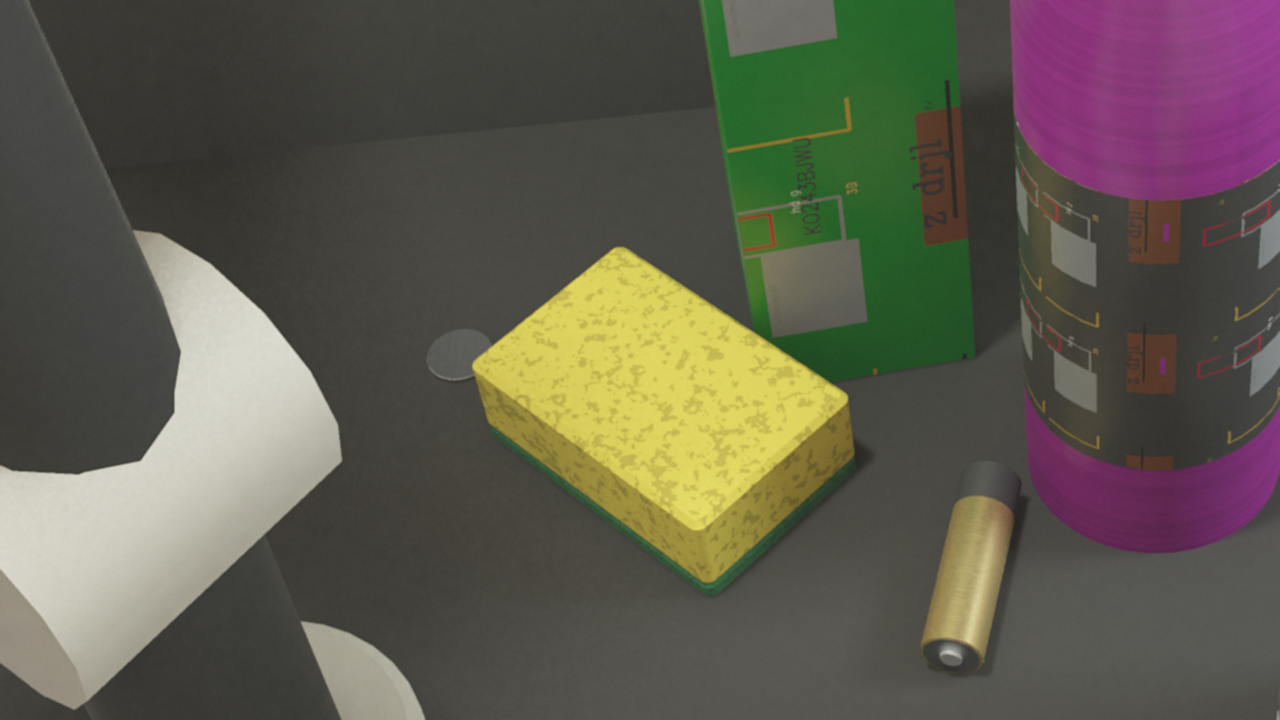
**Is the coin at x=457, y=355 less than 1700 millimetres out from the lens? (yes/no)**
yes

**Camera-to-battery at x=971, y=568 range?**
~732 millimetres

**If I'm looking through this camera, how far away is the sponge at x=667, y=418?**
~761 millimetres

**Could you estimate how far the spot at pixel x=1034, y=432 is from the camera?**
~748 millimetres

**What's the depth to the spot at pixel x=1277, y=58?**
~611 millimetres

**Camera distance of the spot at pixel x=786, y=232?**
~755 millimetres

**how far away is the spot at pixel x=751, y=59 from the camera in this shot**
~702 millimetres

